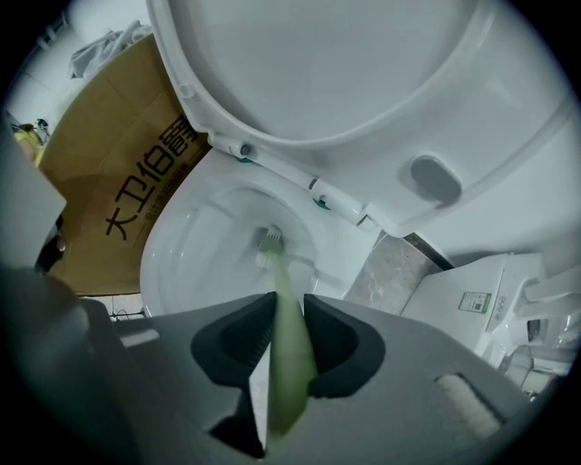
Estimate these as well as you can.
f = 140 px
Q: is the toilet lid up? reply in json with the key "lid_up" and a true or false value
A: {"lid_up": true}
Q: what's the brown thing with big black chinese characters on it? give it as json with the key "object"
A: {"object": "cardboard box"}
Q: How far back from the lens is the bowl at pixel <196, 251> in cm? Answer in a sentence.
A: Seen from the camera, the bowl at pixel <196, 251> lies at a depth of 29.9cm.
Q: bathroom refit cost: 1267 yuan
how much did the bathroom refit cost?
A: 1267 yuan
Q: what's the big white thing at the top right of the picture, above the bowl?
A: a toilet lid and seat
